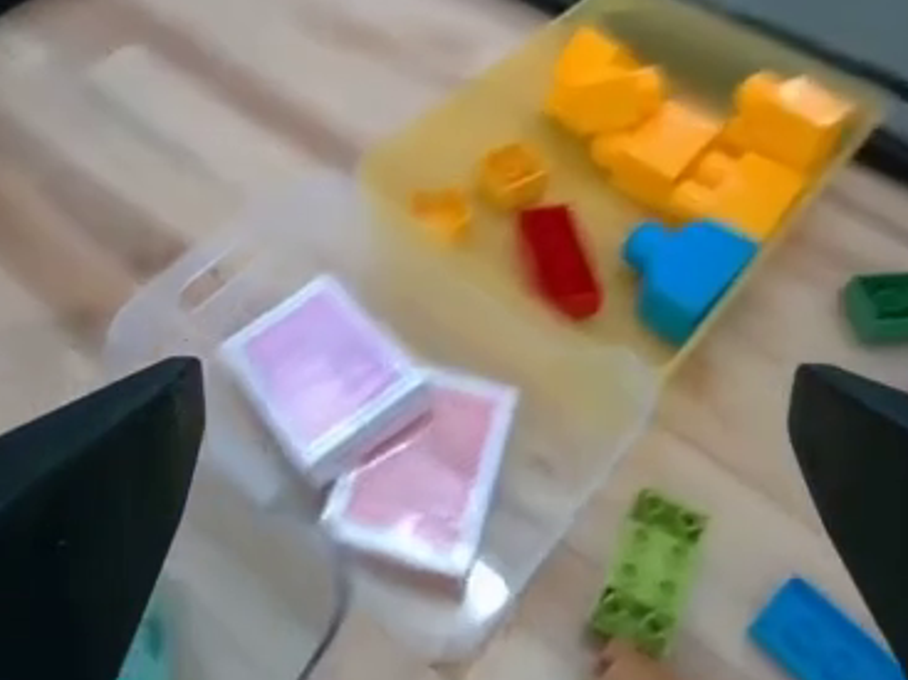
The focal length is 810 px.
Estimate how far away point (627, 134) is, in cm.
48.2
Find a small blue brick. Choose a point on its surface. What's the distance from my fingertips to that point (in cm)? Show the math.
Where the fingertips would meet: pixel (505, 393), depth ≈ 10.9 cm
Small blue brick: pixel (686, 260), depth ≈ 41.8 cm
Forward = object depth - fingertip depth = 41.8 - 10.9 = 30.9 cm
Right of the fingertips ≈ 12.4 cm
Down from the fingertips ≈ -1.6 cm
Total distance = sqrt(forward^2 + right^2 + down^2) = sqrt(30.9^2 + 12.4^2 + (-1.6)^2) = 33.3 cm
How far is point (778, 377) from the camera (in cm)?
41.4
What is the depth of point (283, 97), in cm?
54.9
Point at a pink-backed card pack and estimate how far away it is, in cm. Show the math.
Position in the image: (322, 367)
Edges: (266, 419), (387, 333)
Size in the image = sqrt((387 - 266)^2 + (419 - 333)^2) = 148 px
Physical size ≈ 6.7 cm
Depth = focal length * physical size / size in the image = 810 * 6.7 / 148 = 36.7 cm
